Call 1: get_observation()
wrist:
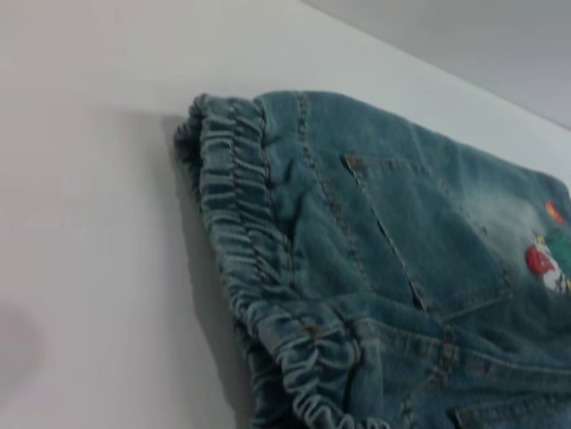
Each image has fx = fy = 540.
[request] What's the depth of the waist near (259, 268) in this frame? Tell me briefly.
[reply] Maybe 25.0cm.
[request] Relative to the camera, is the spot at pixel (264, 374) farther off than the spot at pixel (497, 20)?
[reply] no
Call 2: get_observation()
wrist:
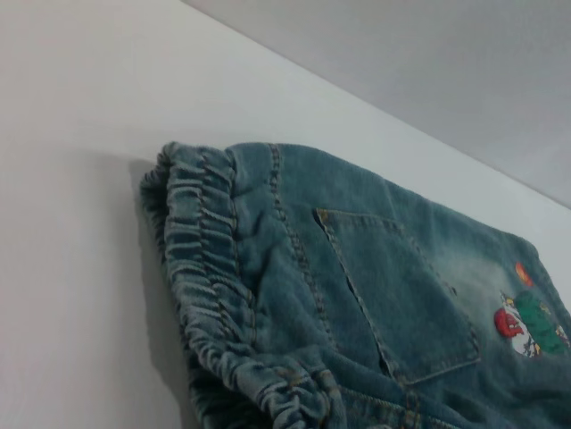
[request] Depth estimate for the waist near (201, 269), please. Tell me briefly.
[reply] 25.3cm.
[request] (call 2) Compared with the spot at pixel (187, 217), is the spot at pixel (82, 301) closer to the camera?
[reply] yes
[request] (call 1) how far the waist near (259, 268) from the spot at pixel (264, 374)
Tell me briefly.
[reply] Around 4.8cm.
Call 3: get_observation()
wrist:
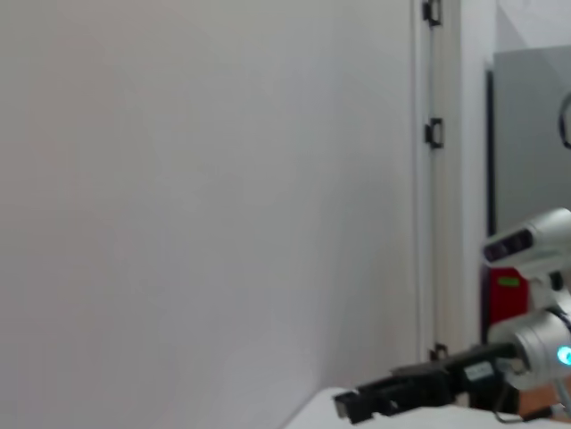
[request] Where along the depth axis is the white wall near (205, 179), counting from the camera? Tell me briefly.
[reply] Close to 55.9cm.
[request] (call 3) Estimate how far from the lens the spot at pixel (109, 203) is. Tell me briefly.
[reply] About 44.1cm.
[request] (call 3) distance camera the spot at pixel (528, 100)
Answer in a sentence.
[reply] The depth is 190.4cm.
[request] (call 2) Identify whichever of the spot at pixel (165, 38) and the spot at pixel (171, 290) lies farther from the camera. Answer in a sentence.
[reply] The farther one is the spot at pixel (165, 38).
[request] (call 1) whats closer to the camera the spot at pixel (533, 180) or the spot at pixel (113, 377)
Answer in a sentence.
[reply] It's the spot at pixel (113, 377).
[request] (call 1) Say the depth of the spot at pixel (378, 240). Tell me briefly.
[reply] Looks like 32.6cm.
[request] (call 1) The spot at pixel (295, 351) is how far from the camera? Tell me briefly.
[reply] Maybe 22.6cm.
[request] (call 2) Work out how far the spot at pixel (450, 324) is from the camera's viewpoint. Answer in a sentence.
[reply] Its depth is about 37.3cm.
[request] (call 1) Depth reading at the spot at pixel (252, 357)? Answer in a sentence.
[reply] That's 23.1cm.
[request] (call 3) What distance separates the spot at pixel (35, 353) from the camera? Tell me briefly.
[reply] Depth: 38.2cm.
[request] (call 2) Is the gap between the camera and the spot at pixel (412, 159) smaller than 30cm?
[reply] no
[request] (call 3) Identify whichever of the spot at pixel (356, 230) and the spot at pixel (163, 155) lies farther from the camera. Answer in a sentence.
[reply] It's the spot at pixel (356, 230).
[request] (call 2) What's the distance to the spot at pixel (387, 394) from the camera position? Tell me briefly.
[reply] 26.4cm, roughly.
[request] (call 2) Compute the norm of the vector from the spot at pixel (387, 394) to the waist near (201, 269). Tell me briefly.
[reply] Straight line: 10.8cm.
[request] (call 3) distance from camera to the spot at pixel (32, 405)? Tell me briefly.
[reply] Maybe 38.0cm.
